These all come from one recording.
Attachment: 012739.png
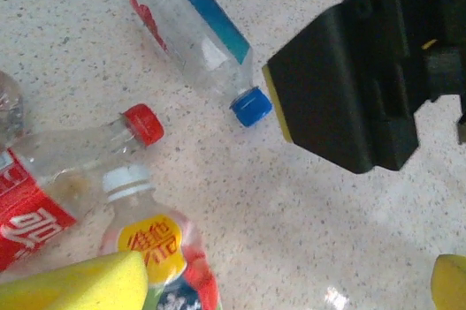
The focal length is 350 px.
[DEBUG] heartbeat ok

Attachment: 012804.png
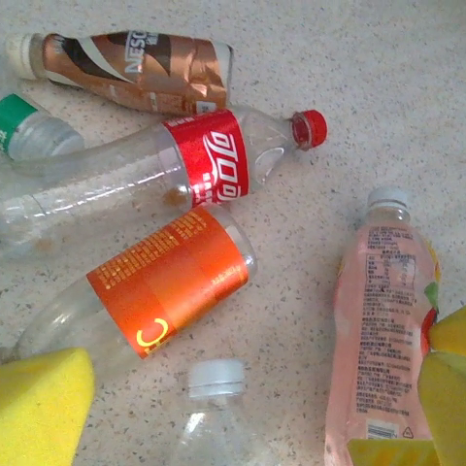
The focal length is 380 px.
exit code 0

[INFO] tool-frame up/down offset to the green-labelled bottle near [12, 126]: Up 2.5 centimetres.
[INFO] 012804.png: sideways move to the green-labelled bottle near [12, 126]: Left 15.3 centimetres.
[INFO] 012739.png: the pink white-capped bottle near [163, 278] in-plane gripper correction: Left 7.1 centimetres; down 8.6 centimetres.
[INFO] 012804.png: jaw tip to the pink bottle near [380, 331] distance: 15.1 centimetres.
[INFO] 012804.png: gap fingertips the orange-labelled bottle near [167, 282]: 11.6 centimetres.
